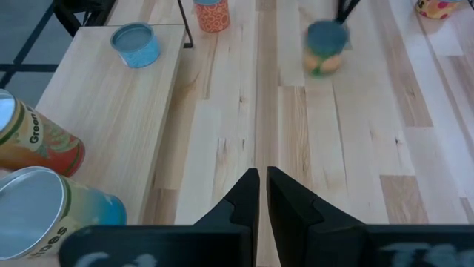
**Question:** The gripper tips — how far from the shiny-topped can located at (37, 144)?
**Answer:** Around 25.2 cm to the shiny-topped can located at (37, 144).

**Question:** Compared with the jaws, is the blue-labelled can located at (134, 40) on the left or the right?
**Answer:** For the blue-labelled can located at (134, 40), it's left.

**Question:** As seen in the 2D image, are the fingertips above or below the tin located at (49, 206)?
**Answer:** In the 2D image, the fingertips are above the tin located at (49, 206).

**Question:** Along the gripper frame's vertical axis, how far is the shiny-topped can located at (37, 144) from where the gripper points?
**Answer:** The TCP, moving up or down in the end effector's frame to center on the shiny-topped can located at (37, 144), needs to go 3.5 cm down.

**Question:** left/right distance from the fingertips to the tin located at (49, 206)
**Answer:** Best guess: 15.7 cm to the left.

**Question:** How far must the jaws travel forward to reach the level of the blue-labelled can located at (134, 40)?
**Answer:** About 29.2 cm, forward only.

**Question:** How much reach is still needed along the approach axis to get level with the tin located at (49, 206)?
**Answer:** 5.7 cm more.

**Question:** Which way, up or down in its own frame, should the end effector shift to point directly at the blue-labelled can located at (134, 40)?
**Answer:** To aim directly at the blue-labelled can located at (134, 40), the end effector must shift, in its own frame, up.

